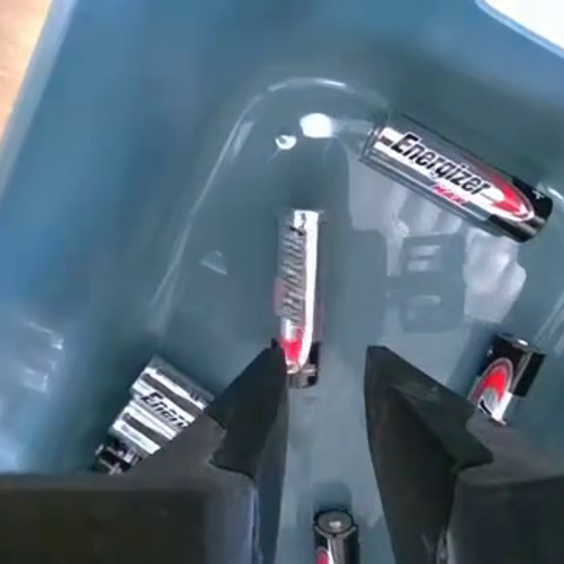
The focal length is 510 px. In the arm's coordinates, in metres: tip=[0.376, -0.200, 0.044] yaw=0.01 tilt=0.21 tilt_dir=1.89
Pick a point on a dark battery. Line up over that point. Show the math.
Dark battery: pixel (513, 359)
Going straight down, the gripper lands at: (314, 337)
Offset right in the picture ≈ 0.056 m
Offset up in the picture ≈ -0.007 m
Picture right, in the arm's axes = (cos(yaw), sin(yaw)) = (cos(0.01), sin(0.01)) = (1.000, 0.010)
Picture up, in the arm's axes = (-sin(yaw), cos(yaw)) = (-0.010, 1.000)
Move = offset right × picture right + offset up × picture up = 0.056 × (1.000, 0.010) + (-0.007) × (-0.010, 1.000) = (0.056, -0.006) m
New position = tip + move = (0.376, -0.200) + (0.056, -0.006) = (0.432, -0.206) m
Length of the move = √(0.056² + (-0.006)²) = 0.056 m
Already lined up (within 0.02 m)? 0.056 ≥ 0.02, so no
